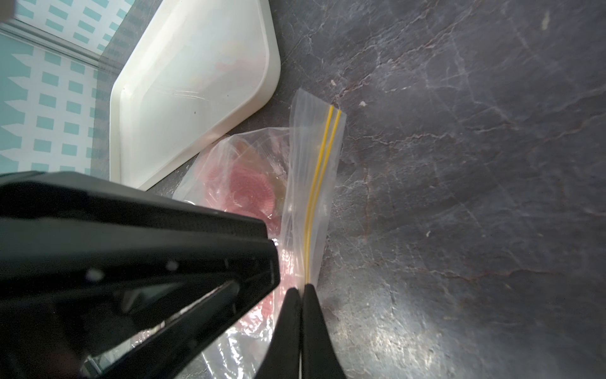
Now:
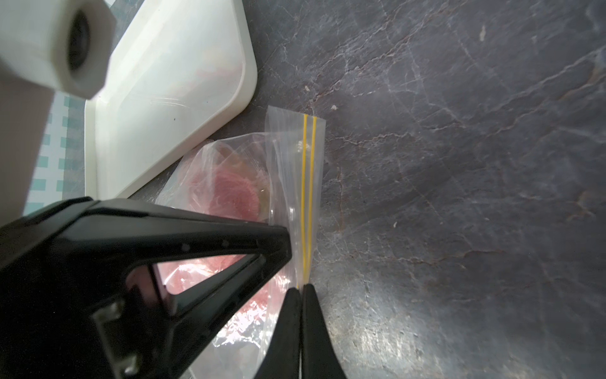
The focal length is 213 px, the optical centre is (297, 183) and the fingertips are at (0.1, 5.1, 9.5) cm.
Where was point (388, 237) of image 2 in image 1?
[419, 246]
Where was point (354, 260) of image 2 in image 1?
[380, 268]
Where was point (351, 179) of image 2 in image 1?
[379, 182]
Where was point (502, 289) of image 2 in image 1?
[557, 316]
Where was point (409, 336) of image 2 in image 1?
[439, 356]
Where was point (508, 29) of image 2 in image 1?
[581, 15]
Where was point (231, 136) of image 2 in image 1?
[248, 130]
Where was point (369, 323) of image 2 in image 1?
[394, 337]
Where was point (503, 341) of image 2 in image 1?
[555, 374]
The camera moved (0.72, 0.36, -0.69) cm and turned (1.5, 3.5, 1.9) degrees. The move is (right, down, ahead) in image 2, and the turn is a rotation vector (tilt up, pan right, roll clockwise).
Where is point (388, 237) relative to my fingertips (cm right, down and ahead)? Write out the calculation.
In image 1: (419, 246)
Lens distortion: small
Corrected for the turn = (419, 246) rotated by (-1.5, -3.5, -1.9) degrees = (405, 246)
Disparity in x = 405 - 388 = 17 px
Pixels from centre = 405 - 297 = 108 px
Depth = (focal length · move right - pixels from centre · move ahead) / disparity = (213 · 0.72 - 108 · (-0.69)) / 17 = (153.36 - (-74.52)) / 17 = 227.88 / 17 = 13.4 cm
Right of the camera ≈ 5.7 cm
Down from the camera ≈ 3.2 cm
From the fingertips = (right, down, depth) - fingertips = (5.7, 3.2, 13.4) - (0.1, 5.1, 9.5) = (5.6, -1.9, 3.9) cm
Between the fingers? no
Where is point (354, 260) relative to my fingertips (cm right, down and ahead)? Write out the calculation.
In image 1: (380, 268)
Lens distortion: small
Corrected for the turn = (380, 268) rotated by (-1.5, -3.5, -1.9) degrees = (369, 270)
Disparity in x = 369 - 354 = 15 px
Pixels from centre = 369 - 297 = 72 px
Depth = (focal length · move right - pixels from centre · move ahead) / disparity = (213 · 0.72 - 72 · (-0.69)) / 15 = (153.36 - (-49.68)) / 15 = 203.04 / 15 = 13.5 cm
Right of the camera ≈ 3.6 cm
Down from the camera ≈ 4.5 cm
From the fingertips = (right, down, depth) - fingertips = (3.6, 4.5, 13.5) - (0.1, 5.1, 9.5) = (3.5, -0.6, 4.0) cm
Between the fingers? no
